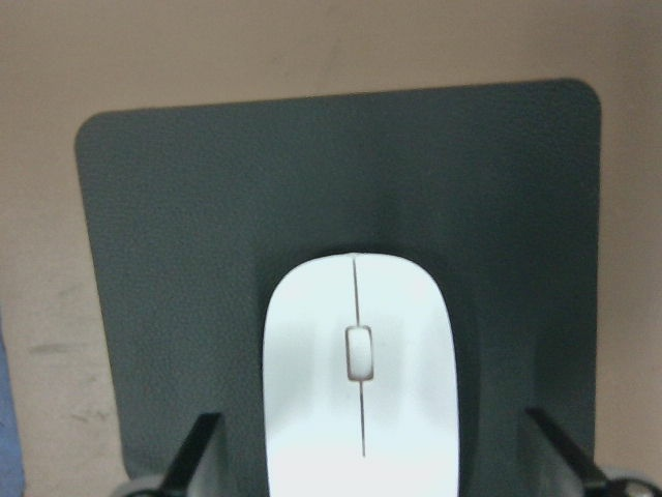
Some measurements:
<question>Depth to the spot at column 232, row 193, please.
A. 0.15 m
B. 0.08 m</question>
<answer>A.</answer>
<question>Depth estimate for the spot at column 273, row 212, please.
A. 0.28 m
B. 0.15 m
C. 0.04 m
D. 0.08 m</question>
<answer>B.</answer>
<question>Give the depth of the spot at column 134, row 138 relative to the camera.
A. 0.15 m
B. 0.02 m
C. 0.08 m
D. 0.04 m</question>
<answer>A.</answer>
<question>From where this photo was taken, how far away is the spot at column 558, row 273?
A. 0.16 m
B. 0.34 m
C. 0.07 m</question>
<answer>A.</answer>
